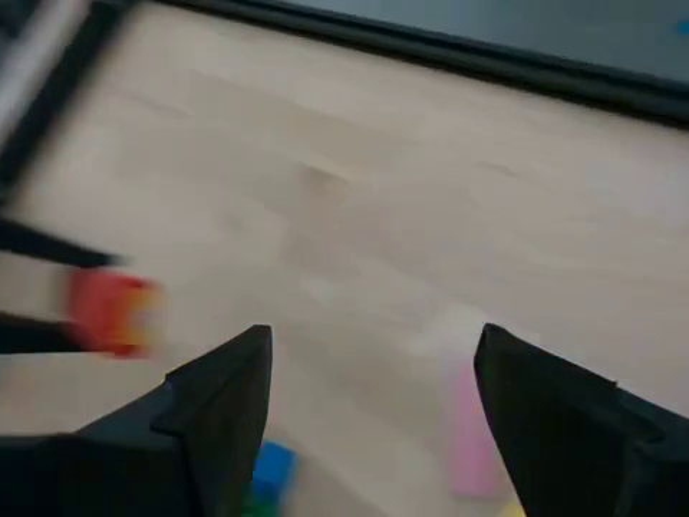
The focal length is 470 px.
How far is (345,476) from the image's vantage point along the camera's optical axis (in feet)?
1.003

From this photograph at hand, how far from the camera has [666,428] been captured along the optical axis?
0.062m

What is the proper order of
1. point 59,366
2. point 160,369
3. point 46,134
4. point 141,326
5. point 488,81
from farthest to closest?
point 46,134, point 59,366, point 160,369, point 488,81, point 141,326

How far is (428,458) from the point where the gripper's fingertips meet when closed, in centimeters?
21.4

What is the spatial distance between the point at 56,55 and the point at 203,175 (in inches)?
13.12

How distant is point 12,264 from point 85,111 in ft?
0.653

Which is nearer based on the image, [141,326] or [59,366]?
[141,326]

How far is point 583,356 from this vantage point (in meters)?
0.275

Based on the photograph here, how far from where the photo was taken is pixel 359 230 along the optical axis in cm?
35.7

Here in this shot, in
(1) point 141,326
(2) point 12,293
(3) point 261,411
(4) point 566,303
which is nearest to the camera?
(3) point 261,411

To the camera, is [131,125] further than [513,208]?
Yes

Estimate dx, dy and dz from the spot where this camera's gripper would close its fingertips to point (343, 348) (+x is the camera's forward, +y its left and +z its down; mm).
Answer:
(224, 9, 46)

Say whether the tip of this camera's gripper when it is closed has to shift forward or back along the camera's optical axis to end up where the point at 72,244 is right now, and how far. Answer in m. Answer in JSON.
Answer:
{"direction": "forward", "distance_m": 0.056}

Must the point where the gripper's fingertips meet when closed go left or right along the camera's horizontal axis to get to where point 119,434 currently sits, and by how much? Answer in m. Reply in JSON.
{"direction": "left", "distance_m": 0.036}

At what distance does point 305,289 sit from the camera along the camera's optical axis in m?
0.360

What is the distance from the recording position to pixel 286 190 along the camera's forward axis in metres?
0.396

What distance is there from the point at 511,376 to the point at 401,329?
23.6cm

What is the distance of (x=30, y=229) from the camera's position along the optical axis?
0.159 meters

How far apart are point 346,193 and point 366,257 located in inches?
2.32

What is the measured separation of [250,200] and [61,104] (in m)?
0.336

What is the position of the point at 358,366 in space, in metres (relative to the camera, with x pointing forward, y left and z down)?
(0.325, -0.009, 0.076)

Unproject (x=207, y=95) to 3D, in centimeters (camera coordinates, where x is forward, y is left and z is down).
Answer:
(47.2, 14.1, -16.7)

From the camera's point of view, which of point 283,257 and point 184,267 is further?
point 184,267

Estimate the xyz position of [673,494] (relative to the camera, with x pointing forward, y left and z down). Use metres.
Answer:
(0.053, -0.037, 0.027)

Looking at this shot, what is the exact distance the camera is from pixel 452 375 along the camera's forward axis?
11.79 inches

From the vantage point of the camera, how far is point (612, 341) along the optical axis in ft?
0.893

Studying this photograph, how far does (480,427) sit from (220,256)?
0.248 meters
